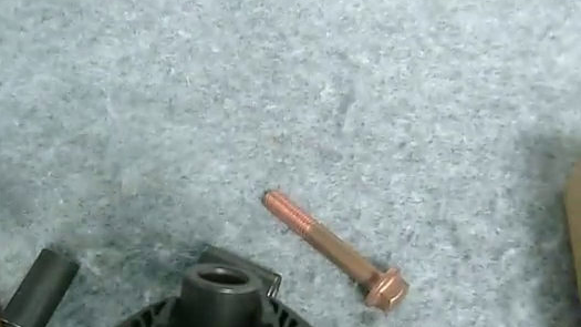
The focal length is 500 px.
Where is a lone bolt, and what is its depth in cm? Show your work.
Location: (334, 252)
Opposite edges: (288, 197), (397, 301)
Size in the image = √((397 − 288)² + (301 − 197)²) = 151 px
Real size ≈ 6.8 cm
Distance from the camera = focal length × real size ÷ size in the image = 500 × 6.8 ÷ 151 = 22.5 cm
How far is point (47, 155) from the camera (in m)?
0.252
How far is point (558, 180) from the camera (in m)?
0.231
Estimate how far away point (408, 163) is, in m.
0.239
